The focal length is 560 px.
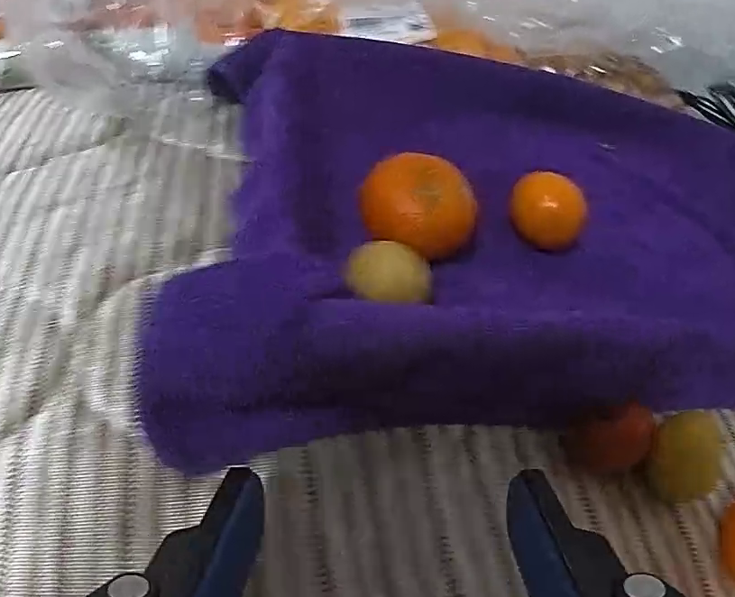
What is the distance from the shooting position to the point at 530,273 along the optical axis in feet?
0.679

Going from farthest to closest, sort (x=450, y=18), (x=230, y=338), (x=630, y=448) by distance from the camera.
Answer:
(x=450, y=18), (x=630, y=448), (x=230, y=338)

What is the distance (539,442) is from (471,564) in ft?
0.155

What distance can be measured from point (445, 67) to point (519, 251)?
131 millimetres

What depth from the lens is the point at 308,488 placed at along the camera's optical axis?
0.443 feet

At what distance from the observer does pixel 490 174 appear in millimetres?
256

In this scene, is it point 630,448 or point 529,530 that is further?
point 630,448

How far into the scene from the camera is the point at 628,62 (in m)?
0.382

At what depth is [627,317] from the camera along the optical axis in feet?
0.484

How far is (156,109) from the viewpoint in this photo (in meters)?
0.262

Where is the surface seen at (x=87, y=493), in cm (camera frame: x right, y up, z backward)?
(-7.1, -4.8, -12.0)

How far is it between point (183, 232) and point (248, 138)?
0.047m

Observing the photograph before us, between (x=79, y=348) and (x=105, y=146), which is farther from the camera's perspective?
(x=105, y=146)

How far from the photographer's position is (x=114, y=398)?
0.467 feet

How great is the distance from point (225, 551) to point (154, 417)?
52 mm

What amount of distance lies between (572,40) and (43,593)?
0.429 m

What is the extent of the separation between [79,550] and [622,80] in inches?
17.58

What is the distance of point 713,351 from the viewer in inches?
6.09

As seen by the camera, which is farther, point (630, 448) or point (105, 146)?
point (105, 146)

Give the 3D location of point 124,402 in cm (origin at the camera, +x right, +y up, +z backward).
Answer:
(-6.8, -2.8, -14.2)

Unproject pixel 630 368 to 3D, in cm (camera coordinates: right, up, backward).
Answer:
(7.8, -2.0, -15.0)

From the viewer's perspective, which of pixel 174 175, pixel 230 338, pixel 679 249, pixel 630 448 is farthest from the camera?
pixel 679 249

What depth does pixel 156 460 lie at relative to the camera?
0.132 metres
